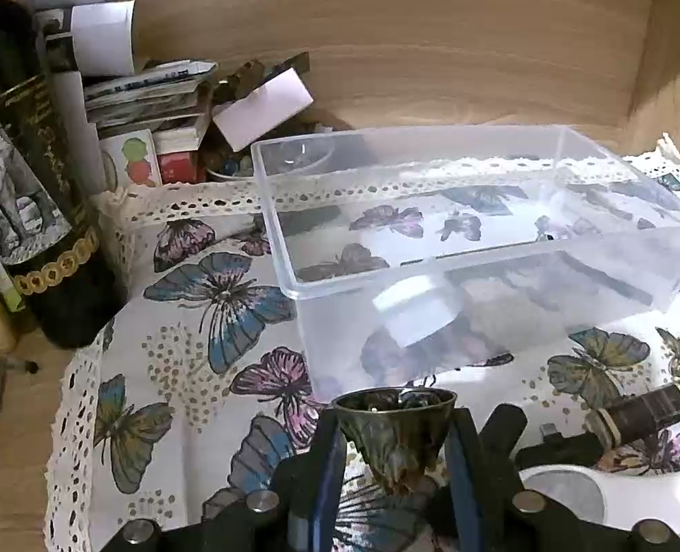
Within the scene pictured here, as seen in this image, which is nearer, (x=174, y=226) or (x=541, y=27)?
(x=174, y=226)

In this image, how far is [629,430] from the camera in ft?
0.50

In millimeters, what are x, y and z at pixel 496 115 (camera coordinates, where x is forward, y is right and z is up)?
(422, 169, 183)

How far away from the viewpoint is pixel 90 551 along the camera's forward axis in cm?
12.5

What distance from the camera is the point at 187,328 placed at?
0.23m

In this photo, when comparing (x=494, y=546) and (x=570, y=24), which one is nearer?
(x=494, y=546)

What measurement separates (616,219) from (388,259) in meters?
0.18

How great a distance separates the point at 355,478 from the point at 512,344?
10.7 centimetres

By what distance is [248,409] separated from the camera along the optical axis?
0.19 m

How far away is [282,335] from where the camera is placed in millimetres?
222

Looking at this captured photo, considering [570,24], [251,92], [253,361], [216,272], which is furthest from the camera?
[570,24]

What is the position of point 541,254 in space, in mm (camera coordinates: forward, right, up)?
(164, 85, 10)

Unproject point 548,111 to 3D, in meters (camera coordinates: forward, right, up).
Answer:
(0.428, 0.239, 0.203)

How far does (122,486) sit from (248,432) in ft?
0.22

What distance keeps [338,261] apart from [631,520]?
22.3 centimetres

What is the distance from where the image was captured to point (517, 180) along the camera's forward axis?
352 mm

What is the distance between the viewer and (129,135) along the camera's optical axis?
0.24 metres

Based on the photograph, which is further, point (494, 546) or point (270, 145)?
point (270, 145)

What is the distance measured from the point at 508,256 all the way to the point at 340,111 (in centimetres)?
28.2

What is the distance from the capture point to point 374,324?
0.543 ft

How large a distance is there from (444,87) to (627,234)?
0.926ft

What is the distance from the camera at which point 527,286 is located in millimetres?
177

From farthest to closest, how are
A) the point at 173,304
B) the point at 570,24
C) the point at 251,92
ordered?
the point at 570,24 > the point at 251,92 > the point at 173,304
